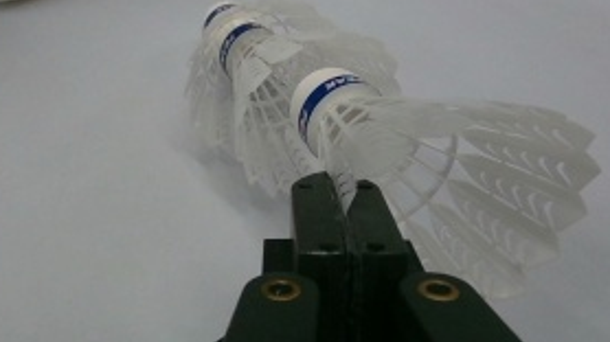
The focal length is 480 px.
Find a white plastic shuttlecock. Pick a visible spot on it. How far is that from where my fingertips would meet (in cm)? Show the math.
Where the fingertips would meet: at (328, 211), depth ≈ 11.2 cm
White plastic shuttlecock: at (481, 167), depth ≈ 11.8 cm
Forward = object depth - fingertip depth = 11.8 - 11.2 = 0.6 cm
Right of the fingertips ≈ 3.8 cm
Down from the fingertips ≈ -1.0 cm
Total distance = √(forward² + right² + down²) = √(0.6² + 3.8² + (-1.0)²) = 4.0 cm
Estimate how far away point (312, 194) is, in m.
0.097
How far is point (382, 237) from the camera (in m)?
0.081
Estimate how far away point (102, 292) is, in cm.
15.8
